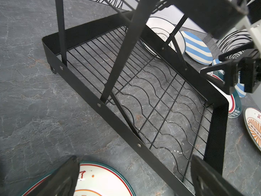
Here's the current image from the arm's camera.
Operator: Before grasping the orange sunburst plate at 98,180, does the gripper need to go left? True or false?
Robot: true
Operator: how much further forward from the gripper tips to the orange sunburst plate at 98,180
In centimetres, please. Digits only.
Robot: 5.3
